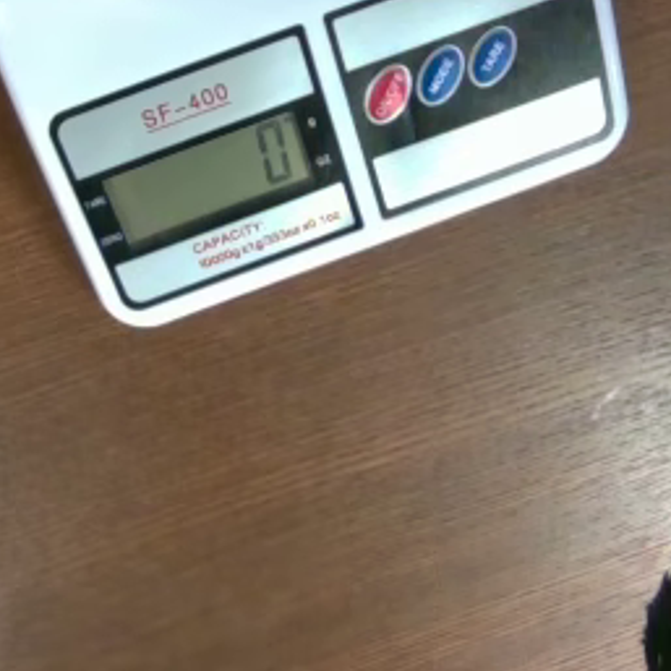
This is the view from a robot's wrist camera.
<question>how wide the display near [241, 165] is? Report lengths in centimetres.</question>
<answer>Around 1.8 cm, I'd say.</answer>
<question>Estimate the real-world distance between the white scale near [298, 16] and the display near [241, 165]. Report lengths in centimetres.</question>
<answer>It's about 4.0 cm.</answer>
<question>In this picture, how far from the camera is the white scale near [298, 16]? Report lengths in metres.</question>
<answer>Around 0.210 m.</answer>
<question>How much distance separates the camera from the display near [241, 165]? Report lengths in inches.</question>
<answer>I'd estimate 8.7 in.</answer>
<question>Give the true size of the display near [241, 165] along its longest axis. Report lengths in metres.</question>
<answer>It's about 0.052 m long.</answer>
